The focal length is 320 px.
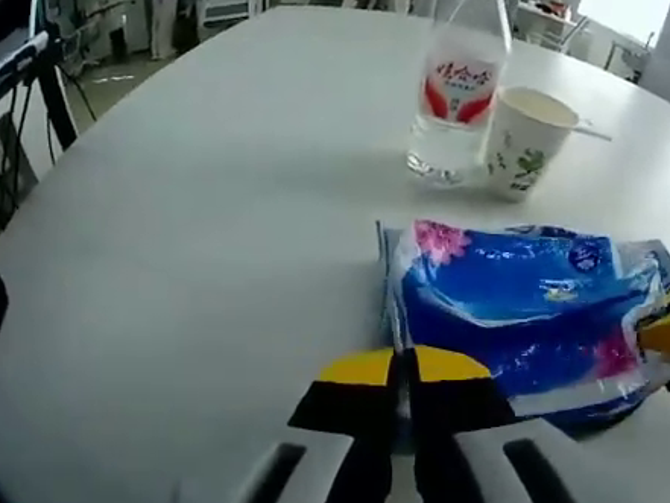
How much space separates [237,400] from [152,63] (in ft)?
12.158

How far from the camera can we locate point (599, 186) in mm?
252

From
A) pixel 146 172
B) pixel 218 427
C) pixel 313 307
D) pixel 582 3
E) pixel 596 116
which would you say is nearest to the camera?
pixel 218 427

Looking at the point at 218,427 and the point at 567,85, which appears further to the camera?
the point at 567,85

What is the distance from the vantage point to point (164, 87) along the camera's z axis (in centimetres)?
37.9

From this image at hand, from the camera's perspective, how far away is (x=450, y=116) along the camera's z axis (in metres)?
0.188

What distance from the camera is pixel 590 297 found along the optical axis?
0.130m

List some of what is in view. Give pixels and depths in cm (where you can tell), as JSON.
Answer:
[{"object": "water bottle", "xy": [458, 73]}, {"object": "paper cup", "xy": [530, 142], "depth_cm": 18.5}, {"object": "blue tissue pack", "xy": [530, 301], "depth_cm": 13.5}, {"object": "white table", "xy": [211, 195], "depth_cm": 23.9}]

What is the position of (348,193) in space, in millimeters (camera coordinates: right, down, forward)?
(10, -44, 241)

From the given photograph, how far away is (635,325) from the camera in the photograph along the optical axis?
11.0 centimetres

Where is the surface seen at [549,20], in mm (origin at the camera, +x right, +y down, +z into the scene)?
(2016, -2265, 2009)

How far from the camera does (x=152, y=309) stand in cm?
17.8

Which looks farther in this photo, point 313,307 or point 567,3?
point 567,3

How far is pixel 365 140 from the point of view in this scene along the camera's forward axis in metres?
0.285

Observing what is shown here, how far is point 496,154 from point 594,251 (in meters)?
0.109

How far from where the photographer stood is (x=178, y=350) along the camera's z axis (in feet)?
0.535

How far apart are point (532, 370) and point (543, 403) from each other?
0.061 feet

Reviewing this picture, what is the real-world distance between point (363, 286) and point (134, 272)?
15.9 cm
